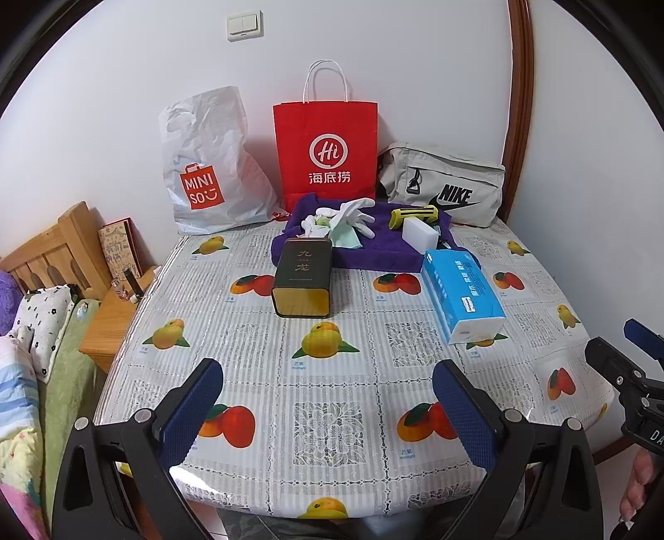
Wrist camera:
Given 80 centimeters, is the surface at x=178, y=141 nearer the camera than that?
yep

Depth to the surface at x=126, y=383, please.
27.5 centimeters

I'd like the distance from the camera to the surface at x=252, y=94.
48.9 centimeters

Can you tell how far the surface at x=375, y=247 is from the camera?
49.7 centimeters

